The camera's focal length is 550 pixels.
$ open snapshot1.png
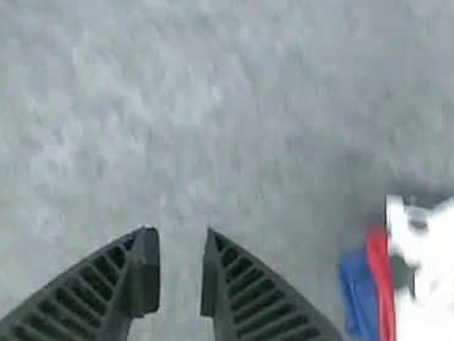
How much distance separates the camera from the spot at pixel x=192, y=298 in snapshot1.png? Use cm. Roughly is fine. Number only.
30
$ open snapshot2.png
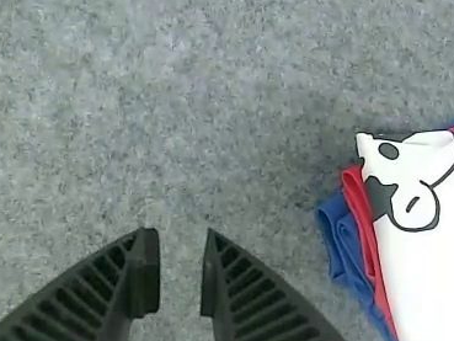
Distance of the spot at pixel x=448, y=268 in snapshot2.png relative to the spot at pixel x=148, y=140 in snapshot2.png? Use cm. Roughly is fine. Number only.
17
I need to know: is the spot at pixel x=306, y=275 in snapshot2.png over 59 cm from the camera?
no
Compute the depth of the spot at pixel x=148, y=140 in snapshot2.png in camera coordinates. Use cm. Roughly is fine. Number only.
29
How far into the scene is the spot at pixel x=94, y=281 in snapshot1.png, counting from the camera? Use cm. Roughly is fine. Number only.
11
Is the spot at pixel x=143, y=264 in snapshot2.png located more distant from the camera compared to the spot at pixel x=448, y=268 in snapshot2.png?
no
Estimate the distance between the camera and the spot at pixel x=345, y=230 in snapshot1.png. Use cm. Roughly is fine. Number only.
32
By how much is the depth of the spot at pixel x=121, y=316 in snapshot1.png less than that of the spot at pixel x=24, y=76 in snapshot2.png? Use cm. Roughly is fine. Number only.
16
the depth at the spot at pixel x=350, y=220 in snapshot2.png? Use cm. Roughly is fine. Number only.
31
